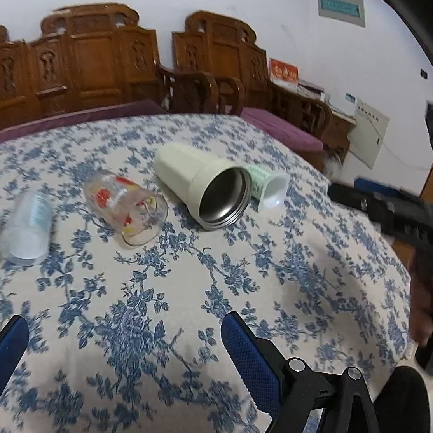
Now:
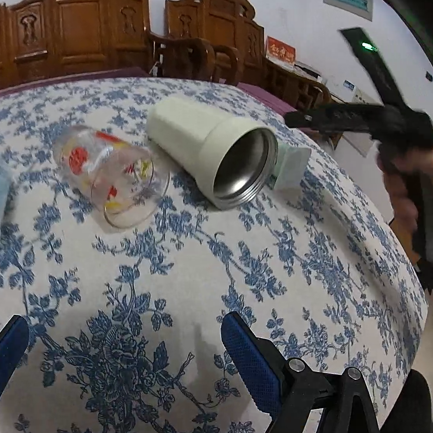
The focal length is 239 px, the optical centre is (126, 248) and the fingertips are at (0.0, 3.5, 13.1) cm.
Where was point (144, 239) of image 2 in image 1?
[151, 253]
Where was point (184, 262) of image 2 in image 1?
[179, 268]
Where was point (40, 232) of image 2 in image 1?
[76, 249]
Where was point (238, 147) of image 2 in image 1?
[217, 184]
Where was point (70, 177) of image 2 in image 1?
[97, 210]
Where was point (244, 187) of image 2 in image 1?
[228, 213]
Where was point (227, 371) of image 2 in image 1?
[208, 342]
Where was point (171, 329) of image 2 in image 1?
[167, 312]
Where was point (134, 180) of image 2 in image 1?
[144, 211]
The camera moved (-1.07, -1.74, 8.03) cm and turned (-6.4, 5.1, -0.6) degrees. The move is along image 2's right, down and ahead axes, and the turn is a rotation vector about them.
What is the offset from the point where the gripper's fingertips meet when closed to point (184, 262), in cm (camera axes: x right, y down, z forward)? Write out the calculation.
Match in image 1: (179, 268)
Lens distortion: small
With the camera's turn undone = (179, 268) rotated by (6.4, -5.1, 0.6) degrees = (157, 242)
Parallax in x = 157 - 184 = -27 px
Pixels from centre = 157 - 126 = 31 px
Depth = (focal length * move right - pixels from centre * move ahead) / parallax = (239 * (-1.07) - 31 * 8.03) / (-27) = (-255.73 - 248.93) / (-27) = -504.66 / (-27) = 18.7 cm
Right of the camera ~ 4.7 cm
Down from the camera ~ 1.1 cm
Offset = (right, down, depth) - fingertips = (4.7, 1.1, 18.7) - (0.0, 3.5, 13.1) = (4.7, -2.4, 5.6) cm
Is that point where the fingertips would close? no
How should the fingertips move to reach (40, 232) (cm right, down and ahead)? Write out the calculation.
Match in image 1: (76, 249)
Lens distortion: too large to triangulate
Depth by eye ~ 19.5 cm
Right of the camera ~ -7.3 cm
Down from the camera ~ -1.4 cm
Offset = (right, down, depth) - fingertips = (-7.3, -1.4, 19.5) - (0.0, 3.5, 13.1) = (-7.3, -4.9, 6.4) cm
Is that point where the fingertips would close? no
